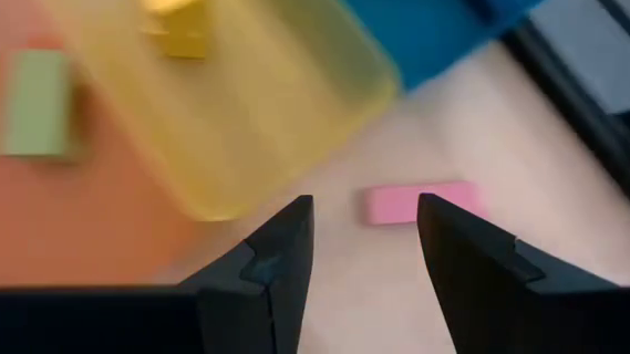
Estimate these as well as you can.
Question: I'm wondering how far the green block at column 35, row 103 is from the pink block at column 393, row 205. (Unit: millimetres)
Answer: 215 millimetres

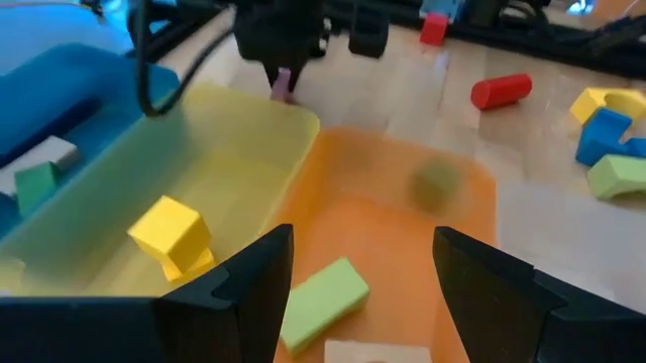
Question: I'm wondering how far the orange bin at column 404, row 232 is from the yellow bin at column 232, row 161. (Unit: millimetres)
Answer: 167 millimetres

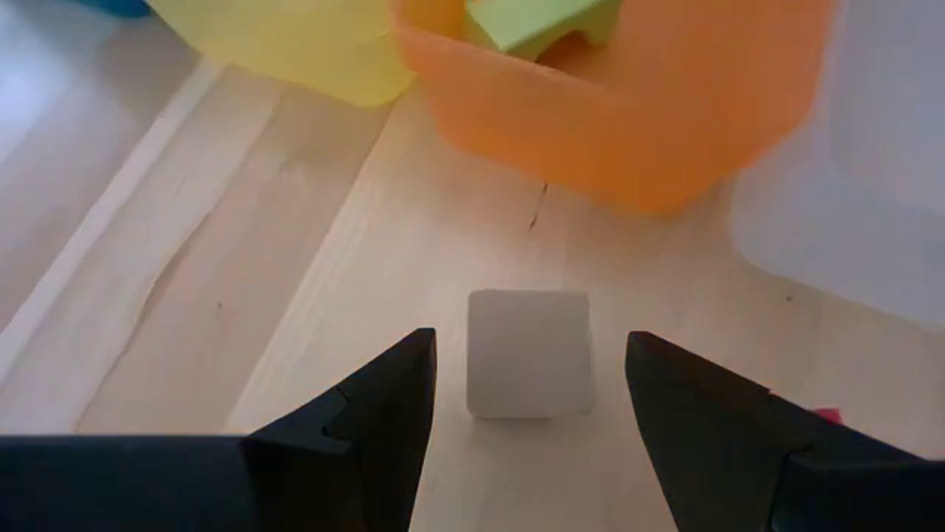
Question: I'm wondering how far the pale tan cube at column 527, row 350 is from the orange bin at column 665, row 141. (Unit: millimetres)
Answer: 75 millimetres

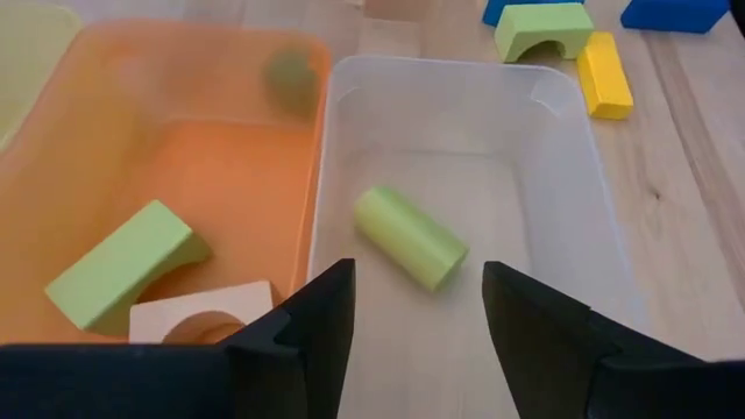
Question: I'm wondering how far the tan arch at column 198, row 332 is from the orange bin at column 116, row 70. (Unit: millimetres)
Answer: 149 millimetres

